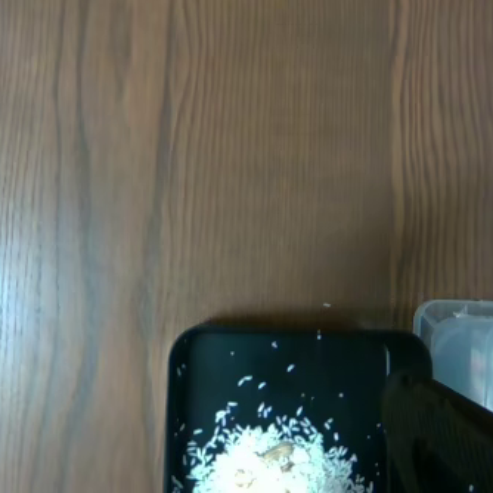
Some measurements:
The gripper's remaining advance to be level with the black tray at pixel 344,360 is 21.7 centimetres.
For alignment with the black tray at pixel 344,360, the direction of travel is right.
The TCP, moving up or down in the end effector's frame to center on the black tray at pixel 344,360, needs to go 18.3 centimetres down.
